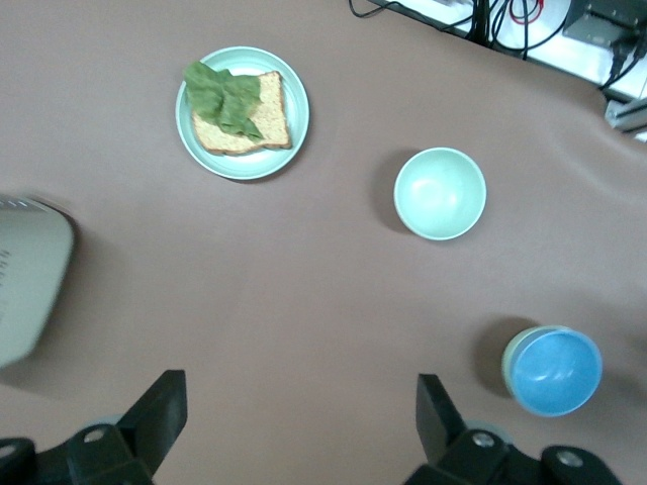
- What's the range from the camera to point (573, 416), in millimeters? Reply in plain English.
- Roughly 644 millimeters.
- Tell me how far into the scene point (109, 118) sits, measured from the camera. [millimeters] Reply in plain English.
- It's 608 millimeters away.
- For point (531, 120) and point (602, 467), which is farther from the camera? Reply in plain English.
- Probably point (531, 120).
